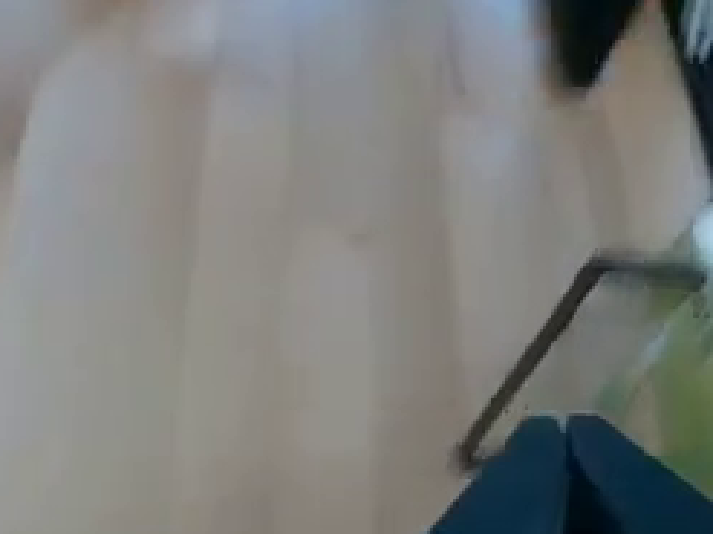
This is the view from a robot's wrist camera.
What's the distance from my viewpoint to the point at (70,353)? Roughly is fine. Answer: 46 centimetres
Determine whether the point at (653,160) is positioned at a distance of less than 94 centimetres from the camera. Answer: yes
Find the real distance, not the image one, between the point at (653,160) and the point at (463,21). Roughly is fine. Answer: 16 centimetres
